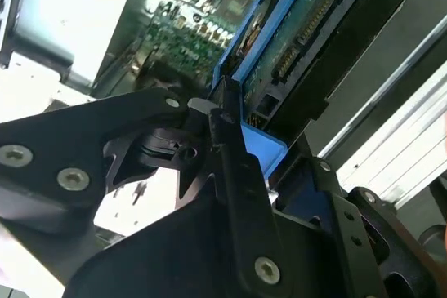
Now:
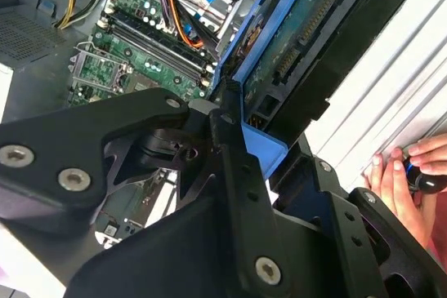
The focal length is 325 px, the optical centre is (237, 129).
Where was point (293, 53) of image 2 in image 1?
moved
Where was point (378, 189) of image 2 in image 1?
out of view
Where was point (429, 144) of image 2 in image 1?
out of view
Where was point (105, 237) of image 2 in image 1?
hidden
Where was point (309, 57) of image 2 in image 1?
moved
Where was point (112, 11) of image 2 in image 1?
out of view
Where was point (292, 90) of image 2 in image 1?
moved
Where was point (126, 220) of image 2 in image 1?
hidden
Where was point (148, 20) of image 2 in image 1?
out of view
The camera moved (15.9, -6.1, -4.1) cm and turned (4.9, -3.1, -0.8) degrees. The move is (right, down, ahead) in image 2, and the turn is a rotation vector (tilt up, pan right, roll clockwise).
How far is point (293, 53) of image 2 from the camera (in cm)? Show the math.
Match in image 1: it moved, so can't triangulate
Estimated depth ~ 12.3 cm
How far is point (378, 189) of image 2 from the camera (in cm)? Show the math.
Match in image 1: out of view, so can't triangulate
Estimated depth ~ 50.5 cm
